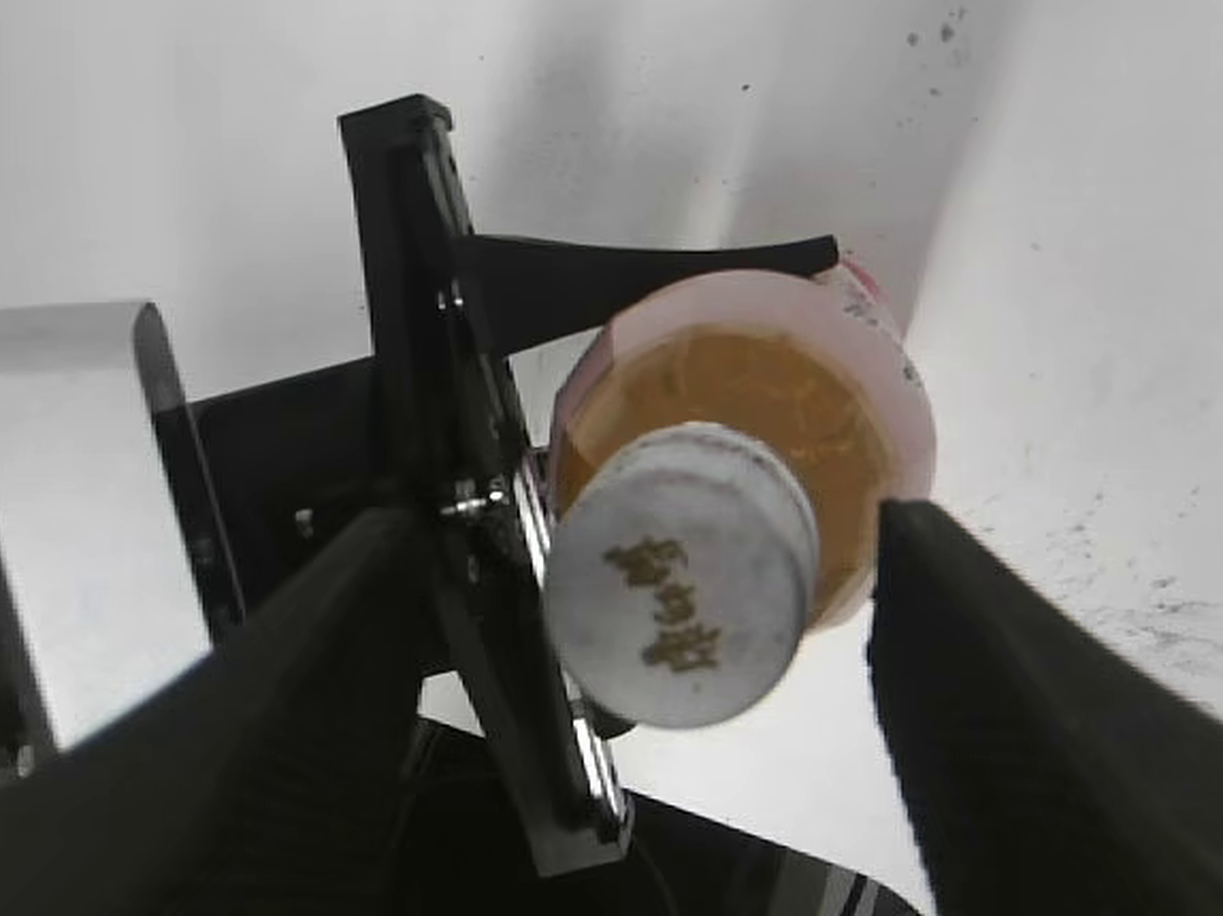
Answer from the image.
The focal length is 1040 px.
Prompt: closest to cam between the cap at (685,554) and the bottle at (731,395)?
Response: The cap

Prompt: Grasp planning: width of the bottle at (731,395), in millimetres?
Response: 54 mm

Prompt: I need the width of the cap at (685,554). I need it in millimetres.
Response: 27 mm

